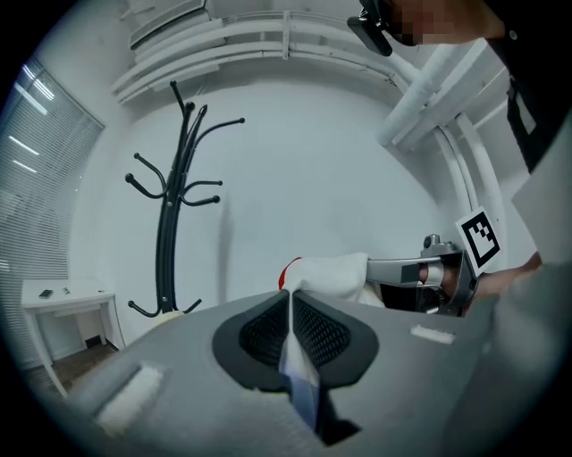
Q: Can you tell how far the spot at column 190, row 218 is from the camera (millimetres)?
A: Close to 683 mm.
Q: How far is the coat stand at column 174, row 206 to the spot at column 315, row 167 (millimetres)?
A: It comes to 724 mm.
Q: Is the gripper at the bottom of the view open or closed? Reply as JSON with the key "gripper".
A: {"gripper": "closed"}
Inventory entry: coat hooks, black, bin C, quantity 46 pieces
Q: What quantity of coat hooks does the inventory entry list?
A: The entry lists 46 pieces.
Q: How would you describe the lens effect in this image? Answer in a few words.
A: Strong fisheye distortion with dark corners.
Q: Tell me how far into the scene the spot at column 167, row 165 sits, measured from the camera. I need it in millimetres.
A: Depth: 739 mm.
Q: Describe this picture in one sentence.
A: A wide fisheye view over a grey surface in a white room shows a black gripper in front, a black coat stand, a small white table by a window with blinds, and part of a person on the right near a device with a black and white marker.
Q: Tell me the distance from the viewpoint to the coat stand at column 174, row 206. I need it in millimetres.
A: 303 mm from the camera.
